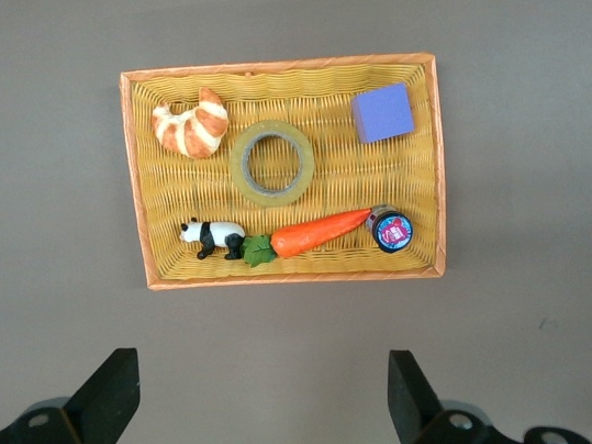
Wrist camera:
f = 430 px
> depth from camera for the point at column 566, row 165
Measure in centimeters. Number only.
60.2
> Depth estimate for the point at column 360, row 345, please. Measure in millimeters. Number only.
644
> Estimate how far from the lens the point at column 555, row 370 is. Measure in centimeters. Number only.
64.7
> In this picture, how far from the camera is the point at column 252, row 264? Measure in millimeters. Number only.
585
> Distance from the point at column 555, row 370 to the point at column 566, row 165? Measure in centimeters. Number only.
30.8
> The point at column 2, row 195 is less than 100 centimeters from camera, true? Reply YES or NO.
YES.
